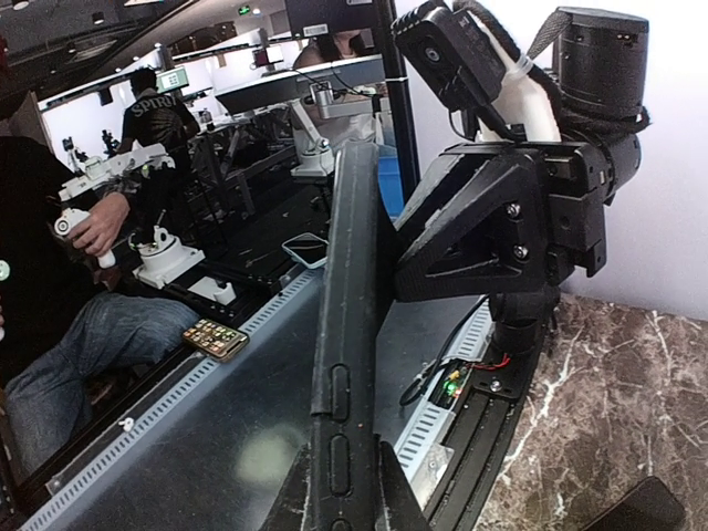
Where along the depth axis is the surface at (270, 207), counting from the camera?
3386 millimeters
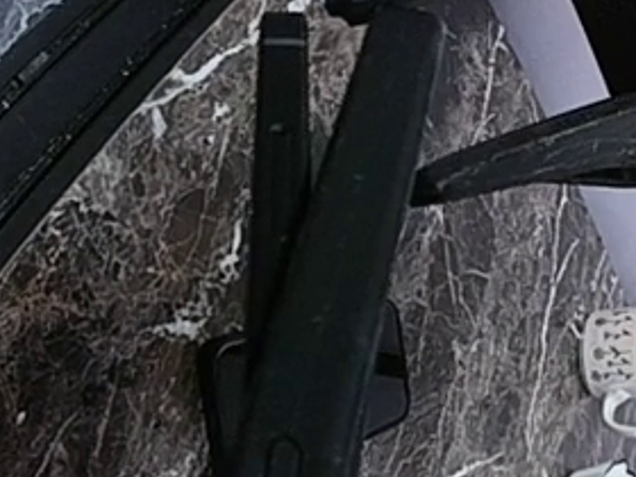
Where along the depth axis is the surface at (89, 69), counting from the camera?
318 millimeters
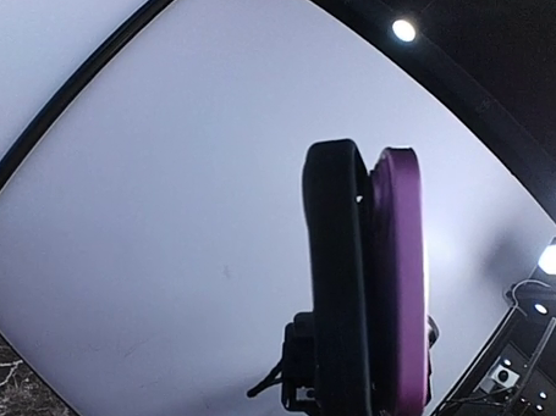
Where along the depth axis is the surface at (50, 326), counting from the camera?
740 millimeters
